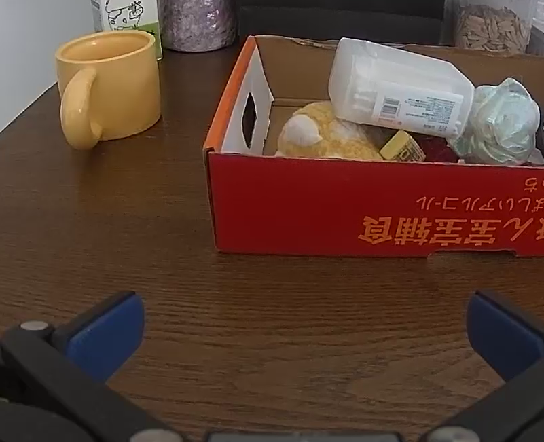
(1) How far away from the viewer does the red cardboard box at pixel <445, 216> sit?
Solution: about 0.280 m
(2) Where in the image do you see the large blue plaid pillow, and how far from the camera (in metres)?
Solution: no large blue plaid pillow in this image
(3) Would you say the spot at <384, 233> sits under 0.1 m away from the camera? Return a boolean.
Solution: false
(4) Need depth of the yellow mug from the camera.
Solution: about 0.404 m
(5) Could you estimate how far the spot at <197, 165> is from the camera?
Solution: about 0.400 m
